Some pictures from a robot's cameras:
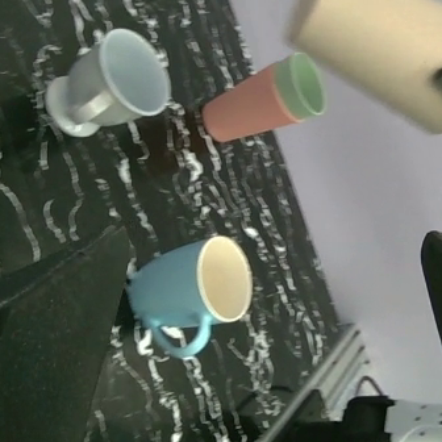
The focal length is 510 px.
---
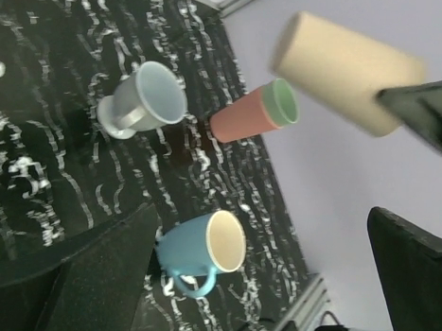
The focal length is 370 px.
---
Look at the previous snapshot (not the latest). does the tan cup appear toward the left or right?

Right.

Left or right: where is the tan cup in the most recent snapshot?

Right.

